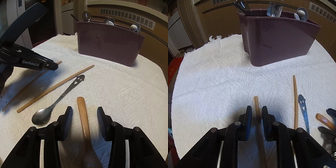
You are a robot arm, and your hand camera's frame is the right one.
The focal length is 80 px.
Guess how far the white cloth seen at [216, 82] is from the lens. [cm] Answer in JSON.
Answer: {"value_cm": 15.2}
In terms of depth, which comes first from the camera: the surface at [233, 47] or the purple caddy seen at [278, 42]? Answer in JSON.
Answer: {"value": "purple caddy seen at [278, 42]"}
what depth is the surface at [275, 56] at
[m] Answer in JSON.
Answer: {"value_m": 0.154}
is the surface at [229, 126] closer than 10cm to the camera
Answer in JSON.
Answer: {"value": true}
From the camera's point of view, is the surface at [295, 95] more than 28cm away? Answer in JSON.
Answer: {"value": false}
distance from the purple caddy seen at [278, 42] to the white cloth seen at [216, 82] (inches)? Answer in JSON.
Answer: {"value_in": 5.5}
